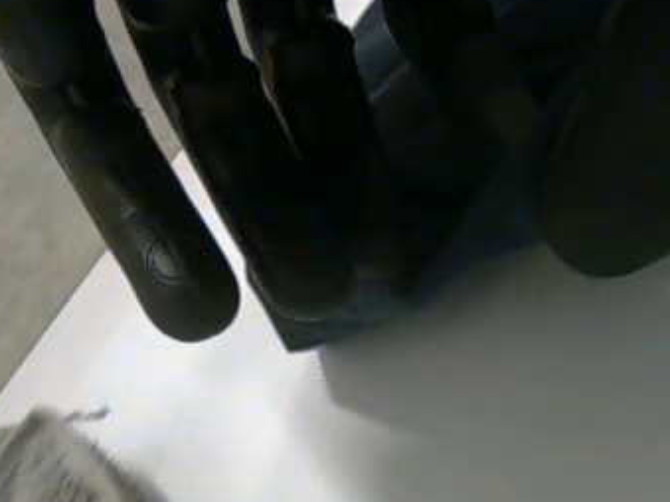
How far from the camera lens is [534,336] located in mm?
186

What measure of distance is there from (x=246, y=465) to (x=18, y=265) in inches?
15.59

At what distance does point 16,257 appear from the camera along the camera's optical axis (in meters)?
0.575

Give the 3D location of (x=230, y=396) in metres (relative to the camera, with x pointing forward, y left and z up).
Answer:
(0.273, 0.037, -0.051)

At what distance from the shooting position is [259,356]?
27.6cm

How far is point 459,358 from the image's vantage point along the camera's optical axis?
0.200m

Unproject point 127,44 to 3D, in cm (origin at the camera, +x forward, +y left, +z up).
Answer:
(58.7, 14.8, 14.8)

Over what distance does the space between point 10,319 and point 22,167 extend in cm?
11.0

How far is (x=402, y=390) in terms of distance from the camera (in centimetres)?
20.8

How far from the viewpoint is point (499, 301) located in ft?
0.667

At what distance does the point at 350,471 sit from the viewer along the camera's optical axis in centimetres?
20.1

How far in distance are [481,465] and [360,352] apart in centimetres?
7.0

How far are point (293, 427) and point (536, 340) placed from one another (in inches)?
3.31

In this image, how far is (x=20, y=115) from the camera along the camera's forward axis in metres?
0.566

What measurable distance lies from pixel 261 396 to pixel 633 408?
13.6 cm

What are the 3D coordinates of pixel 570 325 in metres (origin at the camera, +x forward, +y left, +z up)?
(0.180, -0.056, -0.018)

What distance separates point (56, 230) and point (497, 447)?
48.1cm

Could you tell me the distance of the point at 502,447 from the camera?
170mm
